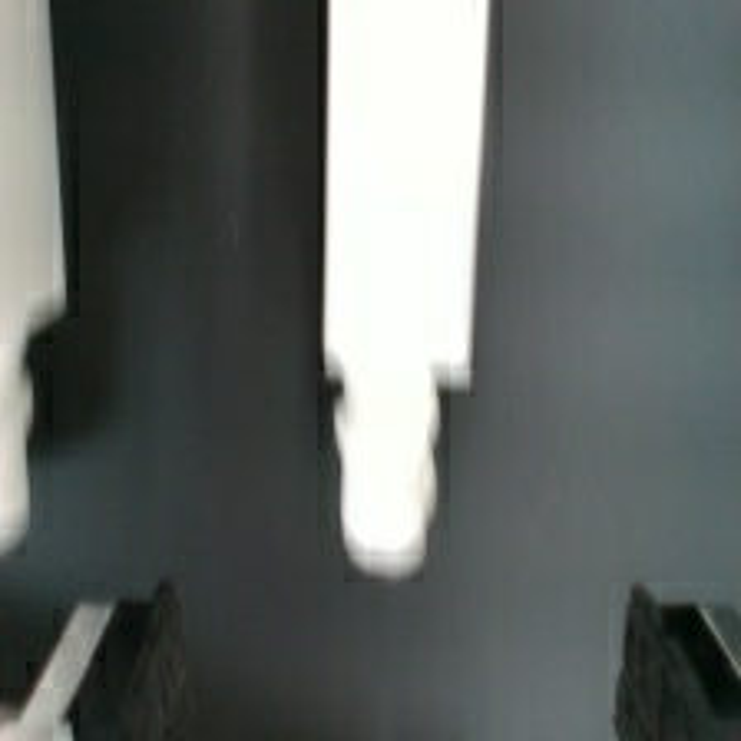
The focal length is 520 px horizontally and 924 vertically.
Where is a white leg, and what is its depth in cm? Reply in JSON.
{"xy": [405, 233], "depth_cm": 10.8}
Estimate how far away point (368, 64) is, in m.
0.105
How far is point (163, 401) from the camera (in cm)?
13.5
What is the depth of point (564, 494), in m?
0.148
